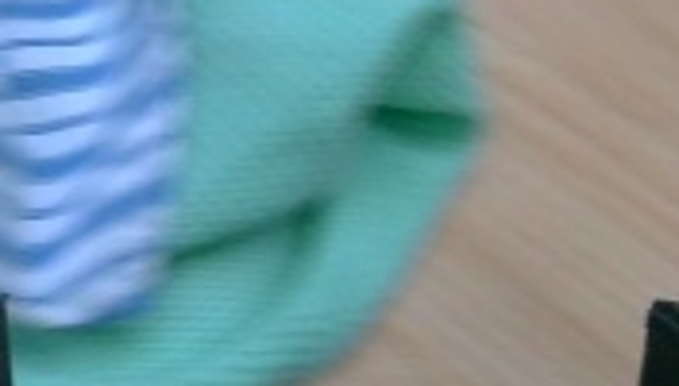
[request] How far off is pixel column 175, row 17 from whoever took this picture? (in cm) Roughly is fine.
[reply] 16 centimetres from the camera.
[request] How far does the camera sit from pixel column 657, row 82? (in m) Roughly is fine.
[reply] 0.21 metres or so.
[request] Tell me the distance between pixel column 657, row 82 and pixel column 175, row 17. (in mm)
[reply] I'd say 119 millimetres.
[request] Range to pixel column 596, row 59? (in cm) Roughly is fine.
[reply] It's roughly 21 centimetres from the lens.
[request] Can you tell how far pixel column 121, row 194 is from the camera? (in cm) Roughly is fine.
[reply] Roughly 15 centimetres.
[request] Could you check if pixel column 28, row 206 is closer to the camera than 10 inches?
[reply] yep
